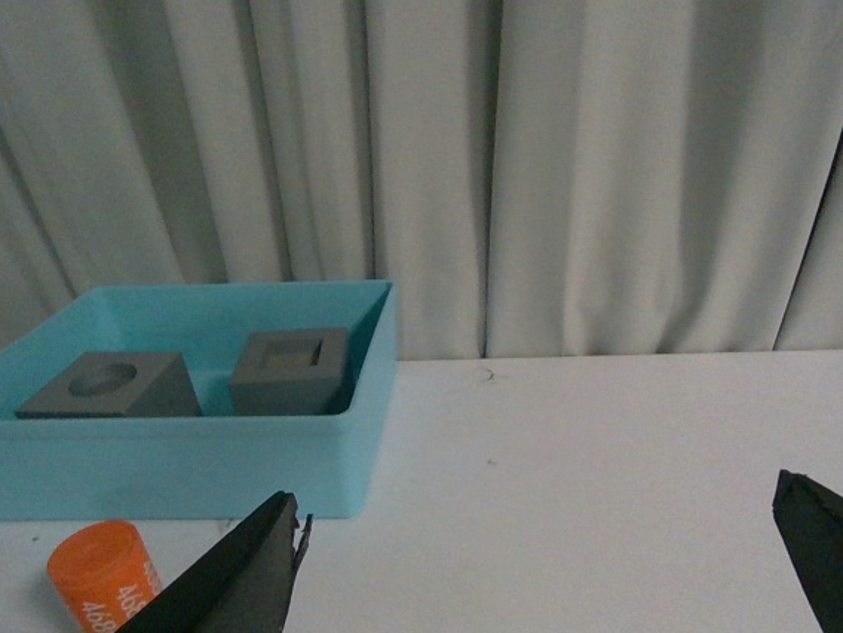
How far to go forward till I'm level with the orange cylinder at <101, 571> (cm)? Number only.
15.1

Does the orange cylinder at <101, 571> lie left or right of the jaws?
left

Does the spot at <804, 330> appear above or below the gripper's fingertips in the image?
above

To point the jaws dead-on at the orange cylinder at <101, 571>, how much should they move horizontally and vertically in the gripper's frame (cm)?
21.4 left / 19.8 down

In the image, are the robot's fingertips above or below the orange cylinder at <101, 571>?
above

